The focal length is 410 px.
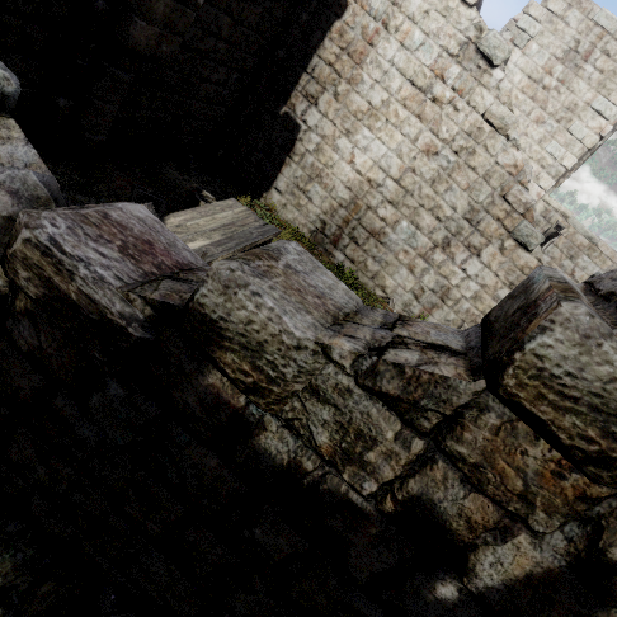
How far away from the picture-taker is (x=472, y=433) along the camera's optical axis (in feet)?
5.63

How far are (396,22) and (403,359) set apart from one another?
409 inches

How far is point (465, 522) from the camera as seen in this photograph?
1853mm

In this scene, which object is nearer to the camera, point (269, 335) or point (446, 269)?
point (269, 335)

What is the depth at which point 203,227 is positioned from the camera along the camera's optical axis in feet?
23.6

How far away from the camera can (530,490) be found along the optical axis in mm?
1697

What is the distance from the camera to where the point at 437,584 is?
2009 mm

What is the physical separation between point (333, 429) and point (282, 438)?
29 centimetres

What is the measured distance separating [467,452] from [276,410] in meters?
0.91

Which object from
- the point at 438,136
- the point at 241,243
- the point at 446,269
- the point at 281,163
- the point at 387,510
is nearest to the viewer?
the point at 387,510

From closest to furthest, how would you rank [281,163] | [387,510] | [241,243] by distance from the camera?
[387,510], [241,243], [281,163]

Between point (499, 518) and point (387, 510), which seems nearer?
point (499, 518)

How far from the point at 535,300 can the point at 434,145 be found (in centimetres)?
913

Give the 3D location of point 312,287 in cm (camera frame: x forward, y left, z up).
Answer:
(223, -3, 11)

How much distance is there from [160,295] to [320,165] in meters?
9.56

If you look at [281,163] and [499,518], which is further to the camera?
[281,163]

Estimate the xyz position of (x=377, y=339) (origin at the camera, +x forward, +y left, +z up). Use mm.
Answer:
(1964, -340, -154)

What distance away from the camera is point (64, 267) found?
220 cm

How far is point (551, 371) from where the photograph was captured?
4.90 ft

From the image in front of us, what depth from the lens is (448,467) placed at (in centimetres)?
180

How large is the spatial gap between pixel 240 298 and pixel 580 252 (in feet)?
50.6

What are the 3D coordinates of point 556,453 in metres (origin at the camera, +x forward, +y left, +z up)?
(1.61, -1.02, -0.60)

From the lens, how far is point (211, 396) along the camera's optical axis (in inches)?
85.3
